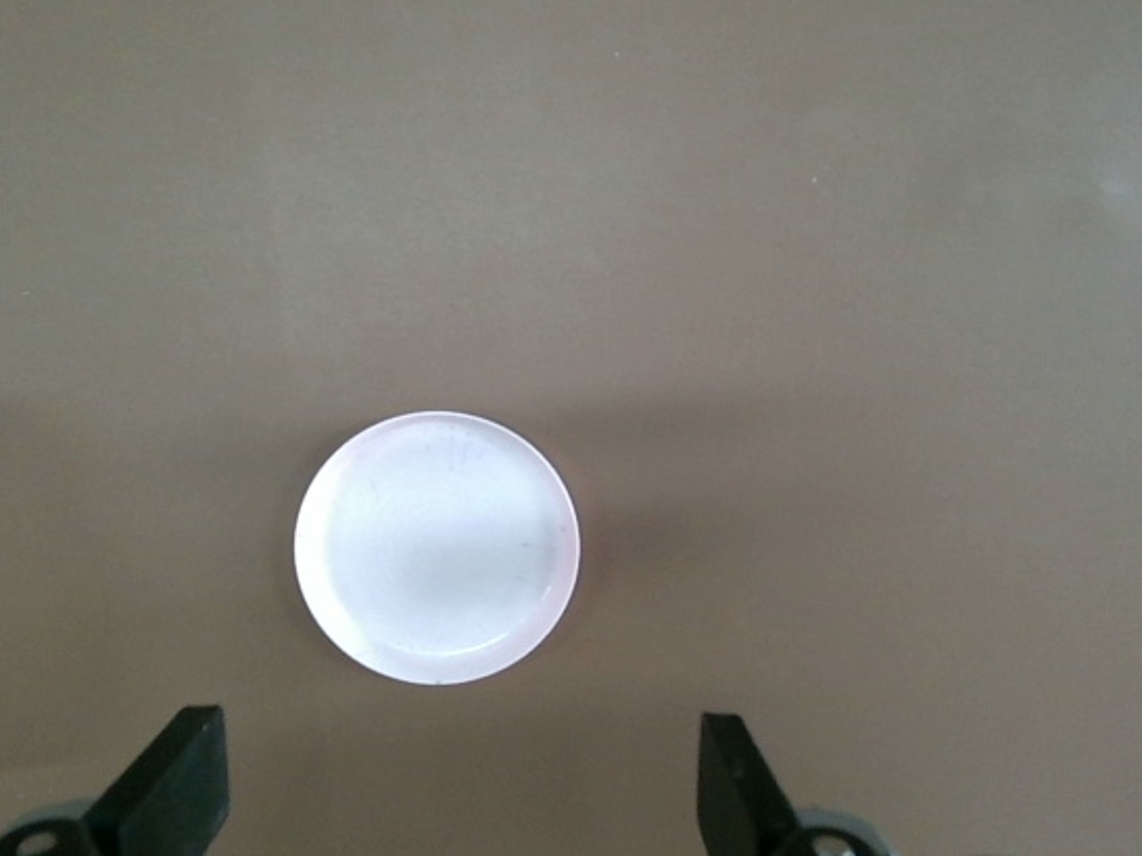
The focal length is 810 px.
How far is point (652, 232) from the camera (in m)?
0.522
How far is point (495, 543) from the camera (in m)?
0.546
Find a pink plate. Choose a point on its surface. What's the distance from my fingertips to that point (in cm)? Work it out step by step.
Where the fingertips would meet: pixel (469, 732), depth ≈ 16.4 cm
Pink plate: pixel (439, 548), depth ≈ 54.4 cm
Forward = object depth − fingertip depth = 54.4 − 16.4 = 38.0 cm
Right of the fingertips ≈ -4.5 cm
Down from the fingertips ≈ 1.4 cm
Distance = √(forward² + right² + down²) = √(38.0² + (-4.5)² + 1.4²) = 38.3 cm
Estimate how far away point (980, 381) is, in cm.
55.0
